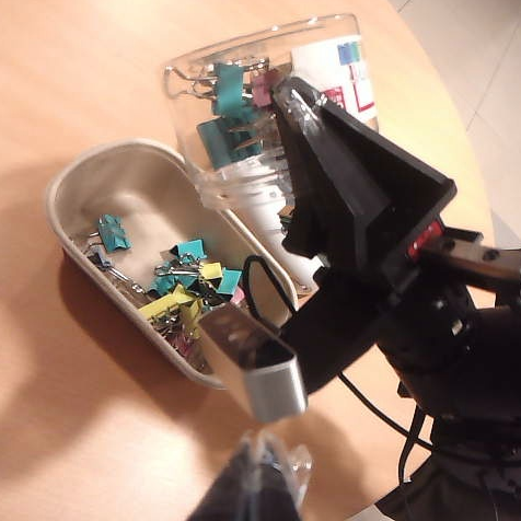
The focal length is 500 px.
Gripper-frame vertical error to the tilted jar at 257,117? 0.030m up
The gripper needs to line up with the paper tray at 73,181; what side-to-side move does that take? 0.141m left
Quick check: fingertips to the tilted jar at 257,117, along the approach axis, how far? 0.147m
Ignoring left-right and up-down, how far ahead of the fingers along the gripper's pointing direction is the paper tray at 73,181? 0.244m
